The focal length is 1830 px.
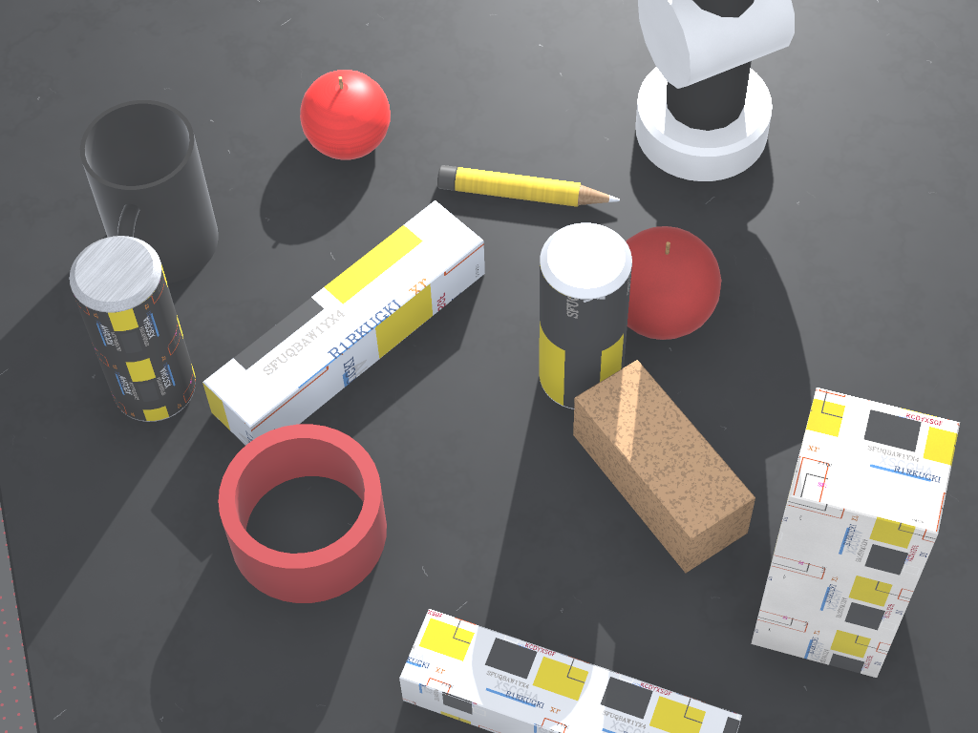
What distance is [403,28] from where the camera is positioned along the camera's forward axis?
1.318 meters

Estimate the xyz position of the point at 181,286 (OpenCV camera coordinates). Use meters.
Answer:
(-0.202, -0.053, 1.204)

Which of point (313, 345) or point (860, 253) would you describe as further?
point (860, 253)

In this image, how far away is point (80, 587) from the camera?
1.091m

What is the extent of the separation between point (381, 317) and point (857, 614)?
34.8 centimetres

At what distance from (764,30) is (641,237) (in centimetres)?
15.1

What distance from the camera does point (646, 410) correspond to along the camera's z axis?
3.583 ft

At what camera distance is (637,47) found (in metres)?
1.304

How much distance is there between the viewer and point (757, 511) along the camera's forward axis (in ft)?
3.638

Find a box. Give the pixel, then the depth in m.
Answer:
(347, 325), 1.139 m

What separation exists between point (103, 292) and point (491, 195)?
0.302 m

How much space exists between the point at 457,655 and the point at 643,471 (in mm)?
154

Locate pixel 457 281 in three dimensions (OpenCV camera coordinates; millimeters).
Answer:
(-20, -55, 1181)

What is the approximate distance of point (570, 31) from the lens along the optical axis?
4.309 feet

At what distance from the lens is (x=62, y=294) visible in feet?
3.945

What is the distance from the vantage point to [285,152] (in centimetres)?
126.1

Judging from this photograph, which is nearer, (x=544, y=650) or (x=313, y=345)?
(x=544, y=650)

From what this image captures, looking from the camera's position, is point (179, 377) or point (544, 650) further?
point (179, 377)
